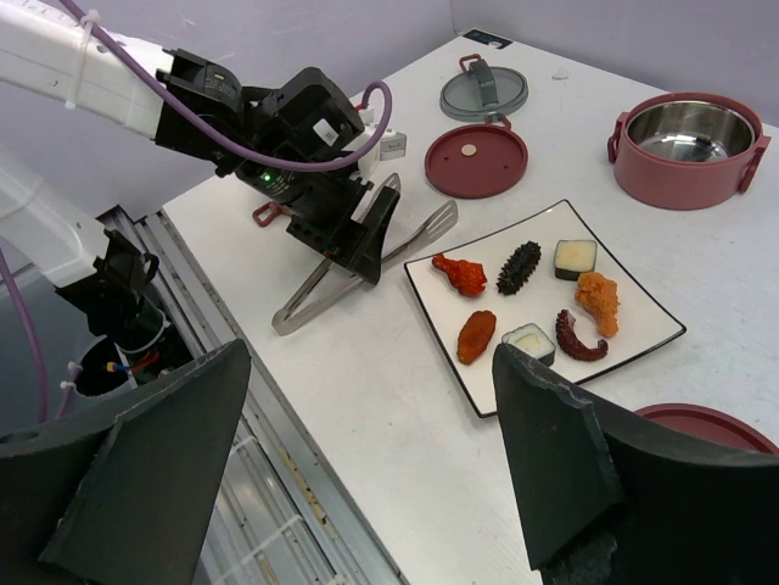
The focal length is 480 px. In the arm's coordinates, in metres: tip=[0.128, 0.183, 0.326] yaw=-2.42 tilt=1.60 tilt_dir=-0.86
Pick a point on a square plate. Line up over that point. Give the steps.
Square plate: at (648, 326)
Going straight down, the gripper lands at: (460, 568)
Gap right in the picture ≈ 0.203 m
Gap up in the picture ≈ 0.197 m
Picture right, in the arm's axes = (cos(yaw), sin(yaw)) = (cos(-2.42), sin(-2.42)) = (-0.751, -0.661)
Picture up, in the arm's axes = (-sin(yaw), cos(yaw)) = (0.661, -0.751)
Move = gap right × picture right + gap up × picture up = 0.203 × (-0.751, -0.661) + 0.197 × (0.661, -0.751) = (-0.022, -0.282) m
New position = tip + move = (0.128, 0.183) + (-0.022, -0.282) = (0.106, -0.099) m
Distance to move = √((-0.022)² + (-0.282)²) = 0.283 m
Already lined up (within 0.02 m)? 0.283 ≥ 0.02, so no
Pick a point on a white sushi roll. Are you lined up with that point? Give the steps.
White sushi roll: at (528, 338)
Going straight down, the gripper lands at: (460, 568)
Gap right in the picture ≈ 0.087 m
Gap up in the picture ≈ 0.188 m
Picture right, in the arm's axes = (cos(yaw), sin(yaw)) = (cos(-2.42), sin(-2.42)) = (-0.751, -0.661)
Picture up, in the arm's axes = (-sin(yaw), cos(yaw)) = (0.661, -0.751)
Move = gap right × picture right + gap up × picture up = 0.087 × (-0.751, -0.661) + 0.188 × (0.661, -0.751) = (0.059, -0.199) m
New position = tip + move = (0.128, 0.183) + (0.059, -0.199) = (0.187, -0.016) m
Distance to move = √(0.059² + (-0.199)²) = 0.208 m
Lined up (within 0.02 m)? 0.208 ≥ 0.02, so no
